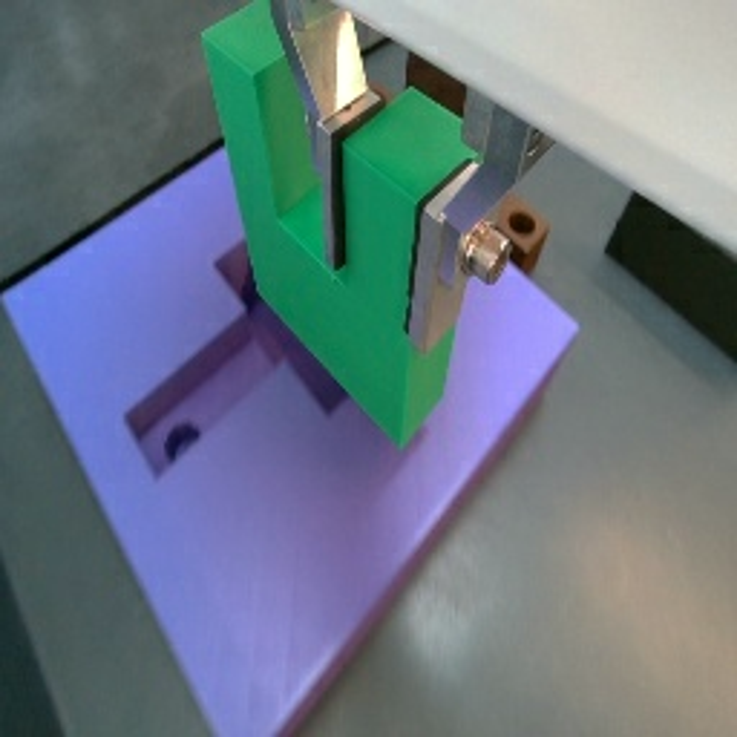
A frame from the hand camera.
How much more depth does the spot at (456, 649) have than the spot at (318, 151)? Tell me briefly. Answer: The gap is 9.5 cm.
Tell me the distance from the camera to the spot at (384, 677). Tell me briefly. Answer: I'd say 22.2 cm.
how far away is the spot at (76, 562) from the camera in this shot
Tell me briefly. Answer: About 24.2 cm.
